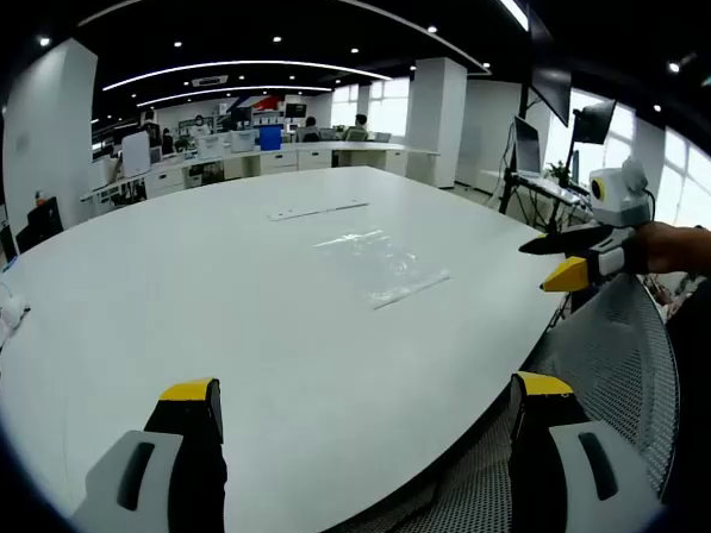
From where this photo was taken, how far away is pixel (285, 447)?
Approximately 16.9 cm

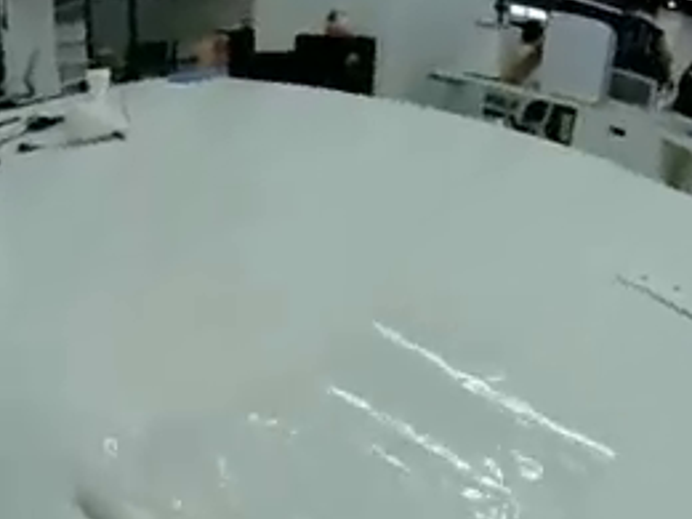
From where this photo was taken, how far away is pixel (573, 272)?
Approximately 48.2 cm

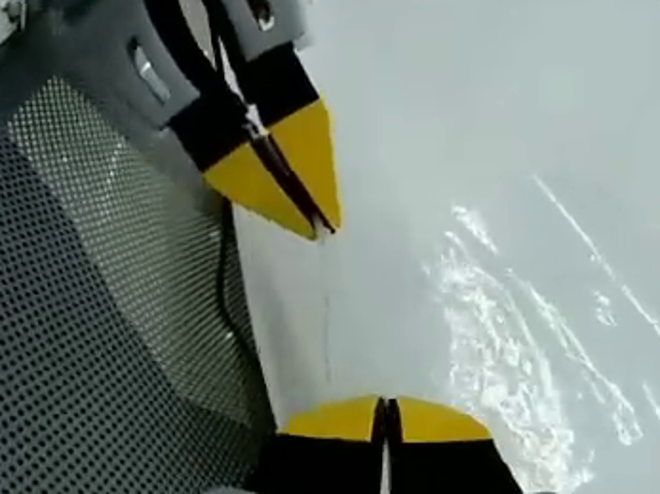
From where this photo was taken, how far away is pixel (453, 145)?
Approximately 27.6 cm

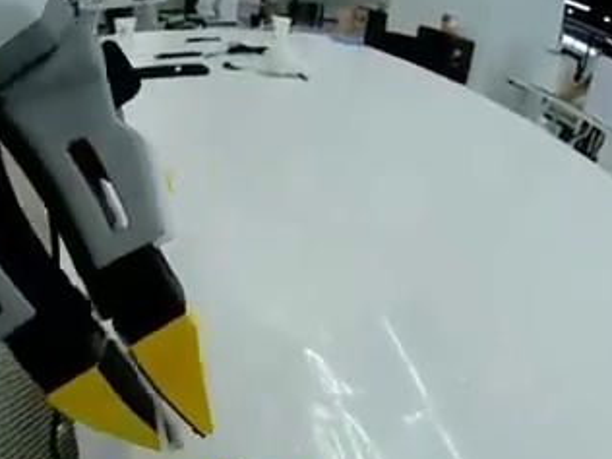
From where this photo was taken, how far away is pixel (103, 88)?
Approximately 9.1 cm

